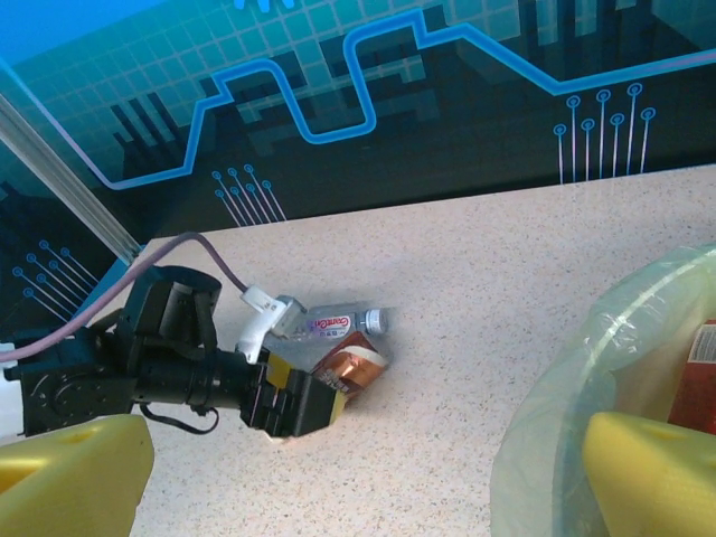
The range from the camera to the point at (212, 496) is 51 centimetres.
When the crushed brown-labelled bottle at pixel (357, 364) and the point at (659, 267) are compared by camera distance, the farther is the crushed brown-labelled bottle at pixel (357, 364).
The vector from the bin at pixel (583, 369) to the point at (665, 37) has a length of 56 centimetres.
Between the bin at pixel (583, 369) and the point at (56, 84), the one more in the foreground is the bin at pixel (583, 369).
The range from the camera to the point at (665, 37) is 52 centimetres.
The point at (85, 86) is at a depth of 74 centimetres.
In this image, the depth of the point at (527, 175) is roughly 69 centimetres.
